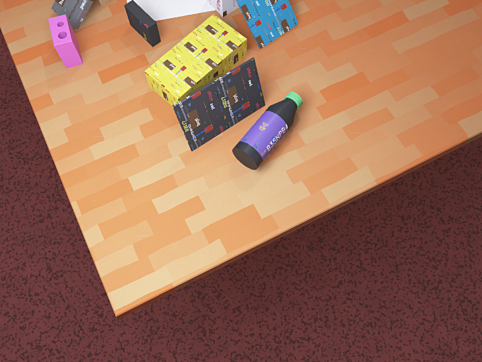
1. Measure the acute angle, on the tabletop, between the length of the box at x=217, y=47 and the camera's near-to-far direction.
44 deg.
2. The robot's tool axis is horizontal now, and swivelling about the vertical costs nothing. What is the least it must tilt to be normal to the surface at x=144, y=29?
1 deg.
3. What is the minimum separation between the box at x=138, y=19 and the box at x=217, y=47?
57 millimetres.
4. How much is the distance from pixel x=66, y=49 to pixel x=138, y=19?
137 millimetres.
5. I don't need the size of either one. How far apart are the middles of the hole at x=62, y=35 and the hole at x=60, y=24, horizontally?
25 millimetres.
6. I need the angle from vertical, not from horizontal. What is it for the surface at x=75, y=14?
54 deg.
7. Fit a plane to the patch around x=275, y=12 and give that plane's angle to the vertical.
46 deg.
